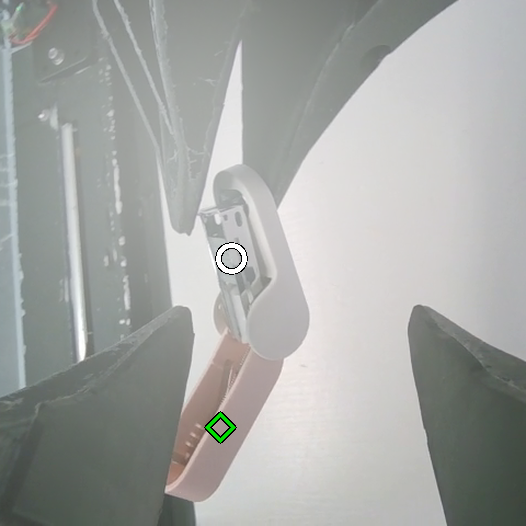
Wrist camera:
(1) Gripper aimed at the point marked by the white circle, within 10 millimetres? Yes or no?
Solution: No
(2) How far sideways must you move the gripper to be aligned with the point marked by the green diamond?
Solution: Left: 27 millimetres
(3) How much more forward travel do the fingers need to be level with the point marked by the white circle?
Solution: 19 millimetres
